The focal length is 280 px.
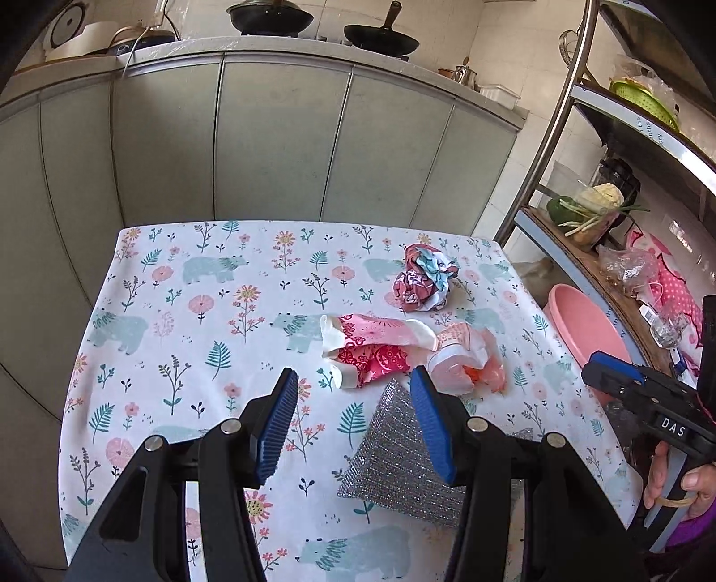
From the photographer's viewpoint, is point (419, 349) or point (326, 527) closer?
point (326, 527)

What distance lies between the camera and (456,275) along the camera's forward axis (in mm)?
255

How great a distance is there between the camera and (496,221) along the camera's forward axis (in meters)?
1.11

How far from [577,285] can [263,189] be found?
0.96 metres

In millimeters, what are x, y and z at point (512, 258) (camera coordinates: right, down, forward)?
(677, -199, 1046)

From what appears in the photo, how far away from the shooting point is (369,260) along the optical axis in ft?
0.97

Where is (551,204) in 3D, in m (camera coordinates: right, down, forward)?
(0.467, -0.240, 0.507)

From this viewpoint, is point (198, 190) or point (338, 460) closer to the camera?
point (338, 460)

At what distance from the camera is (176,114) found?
54.4cm

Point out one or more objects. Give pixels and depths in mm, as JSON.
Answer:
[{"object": "pink-and-red wrapper", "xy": [374, 347], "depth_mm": 185}, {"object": "tablecloth", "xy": [179, 313], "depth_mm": 190}, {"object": "orange-and-white plastic bag", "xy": [468, 358], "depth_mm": 171}, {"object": "crumpled paper ball", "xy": [425, 277], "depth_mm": 241}, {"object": "silver scouring cloth", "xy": [403, 457], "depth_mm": 153}]

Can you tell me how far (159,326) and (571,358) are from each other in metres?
0.42

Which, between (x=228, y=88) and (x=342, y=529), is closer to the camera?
(x=342, y=529)

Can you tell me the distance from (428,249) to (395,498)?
215 millimetres

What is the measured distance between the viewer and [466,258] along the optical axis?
1.155 ft

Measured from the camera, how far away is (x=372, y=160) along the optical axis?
0.88 m

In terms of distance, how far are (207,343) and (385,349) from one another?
5.08 inches

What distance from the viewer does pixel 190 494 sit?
10.7cm

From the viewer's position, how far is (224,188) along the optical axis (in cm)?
79.4
